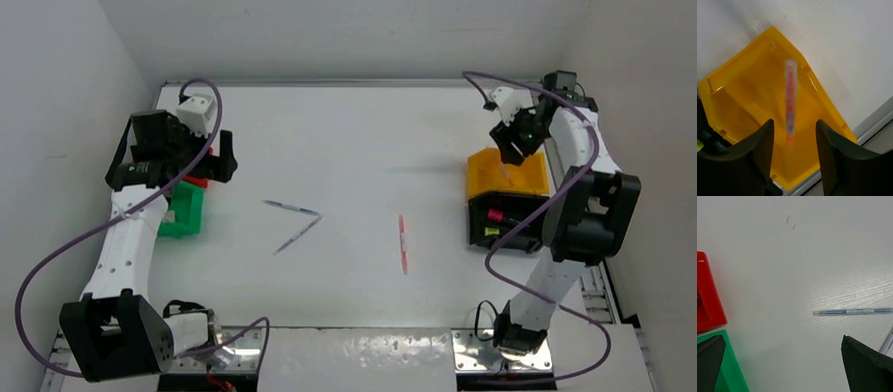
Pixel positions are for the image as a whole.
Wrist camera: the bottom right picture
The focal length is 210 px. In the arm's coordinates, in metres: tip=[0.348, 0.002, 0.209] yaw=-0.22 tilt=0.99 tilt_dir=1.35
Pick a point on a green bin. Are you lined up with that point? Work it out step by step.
Green bin: pixel (733, 383)
Spot straight below the gripper: (786, 339)
Offset right in the picture ≈ -0.078 m
Offset up in the picture ≈ -0.063 m
Picture right, in the arm's axes = (cos(yaw), sin(yaw)) = (cos(-0.22), sin(-0.22)) = (0.976, -0.218)
Picture up, in the arm's axes = (-sin(yaw), cos(yaw)) = (0.218, 0.976)
Move = offset right × picture right + offset up × picture up = -0.078 × (0.976, -0.218) + (-0.063) × (0.218, 0.976) = (-0.090, -0.044) m
Goal = tip + move = (0.348, 0.002) + (-0.090, -0.044) = (0.258, -0.042) m
Length of the move = √((-0.090)² + (-0.044)²) = 0.100 m
Lined up (within 0.02 m)? 0.100 ≥ 0.02, so no
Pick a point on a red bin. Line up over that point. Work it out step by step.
Red bin: pixel (699, 288)
Spot straight below the gripper: (786, 339)
Offset right in the picture ≈ -0.127 m
Offset up in the picture ≈ 0.077 m
Picture right, in the arm's axes = (cos(yaw), sin(yaw)) = (cos(-0.22), sin(-0.22)) = (0.976, -0.218)
Picture up, in the arm's axes = (-sin(yaw), cos(yaw)) = (0.218, 0.976)
Move = offset right × picture right + offset up × picture up = -0.127 × (0.976, -0.218) + 0.077 × (0.218, 0.976) = (-0.107, 0.103) m
Goal = tip + move = (0.348, 0.002) + (-0.107, 0.103) = (0.241, 0.105) m
Length of the move = √((-0.107)² + 0.103²) = 0.149 m
Lined up before moving (within 0.02 m)? 0.149 ≥ 0.02, so no
